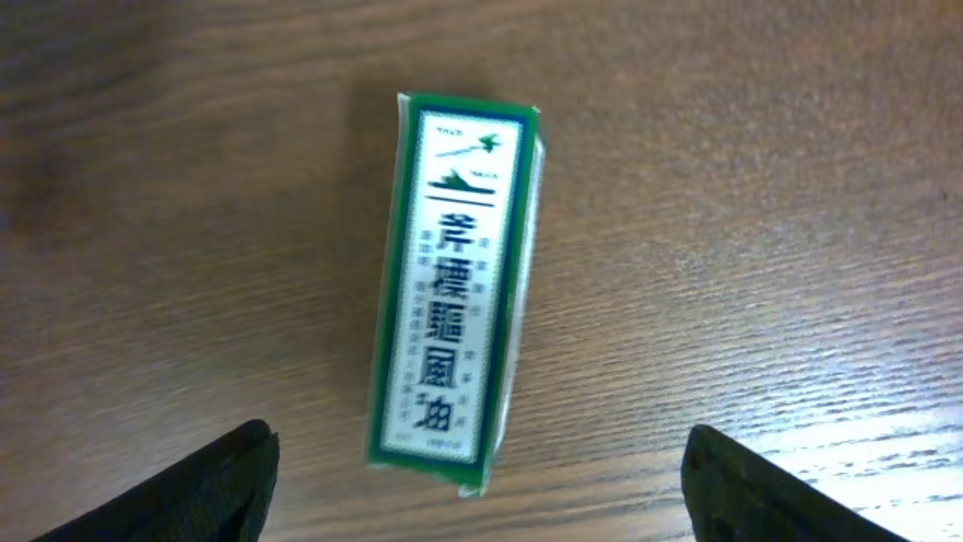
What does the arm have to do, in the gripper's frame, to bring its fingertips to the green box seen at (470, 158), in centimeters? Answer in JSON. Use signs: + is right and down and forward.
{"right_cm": -0.2, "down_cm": -4.6, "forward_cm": 4.7}

